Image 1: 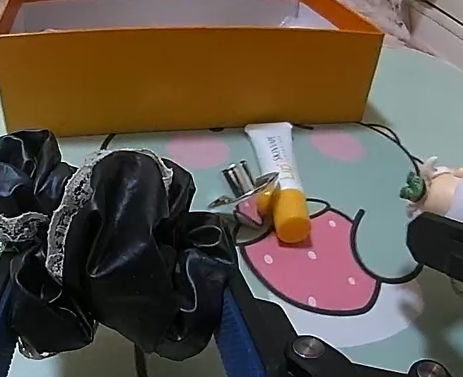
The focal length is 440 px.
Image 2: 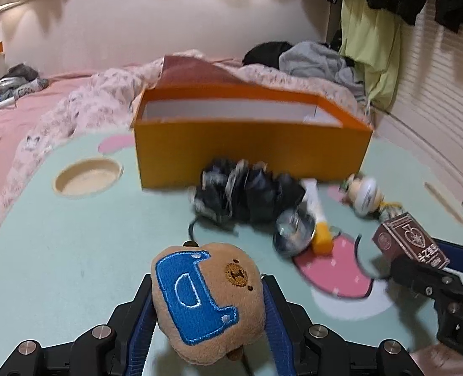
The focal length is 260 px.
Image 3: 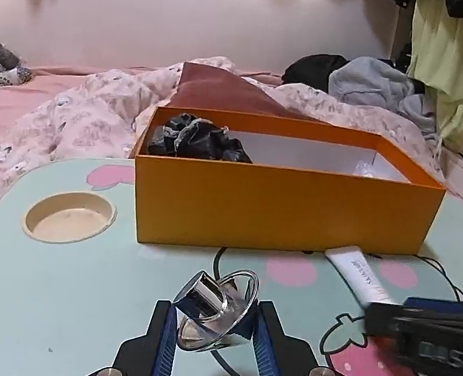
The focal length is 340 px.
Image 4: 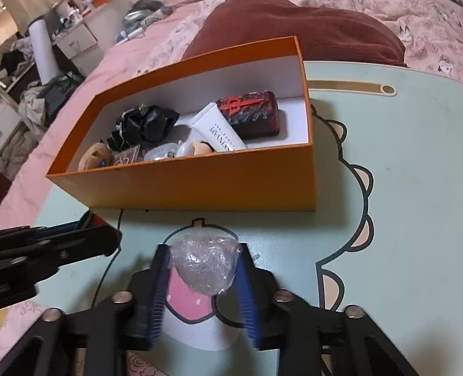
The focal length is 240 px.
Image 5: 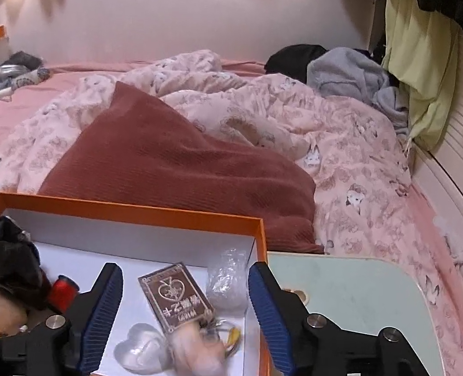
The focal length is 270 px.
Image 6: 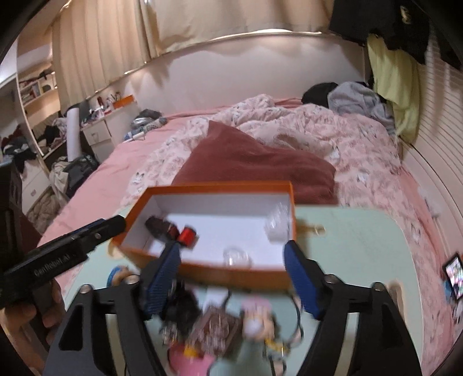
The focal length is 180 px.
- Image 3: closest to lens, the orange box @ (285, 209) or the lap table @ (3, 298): the lap table
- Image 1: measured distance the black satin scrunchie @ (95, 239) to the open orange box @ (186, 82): 6.3 inches
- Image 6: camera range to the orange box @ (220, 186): 10.1 inches
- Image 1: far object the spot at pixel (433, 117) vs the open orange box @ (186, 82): the spot at pixel (433, 117)
